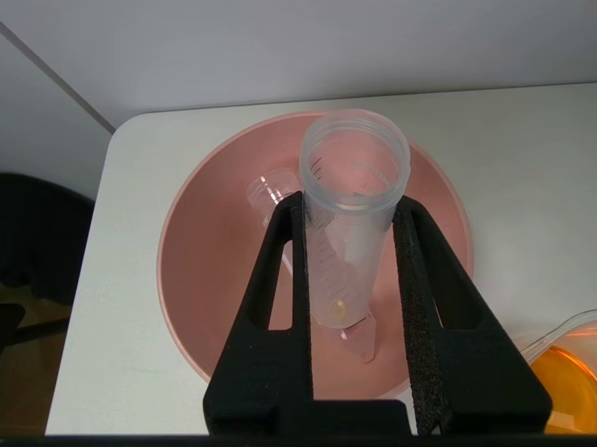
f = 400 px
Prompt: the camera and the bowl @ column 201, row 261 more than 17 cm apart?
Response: yes

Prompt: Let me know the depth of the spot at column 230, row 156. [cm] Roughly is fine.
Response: 22 cm

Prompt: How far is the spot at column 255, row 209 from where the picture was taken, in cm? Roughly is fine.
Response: 24 cm

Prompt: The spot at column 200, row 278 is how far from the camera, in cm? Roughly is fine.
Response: 22 cm

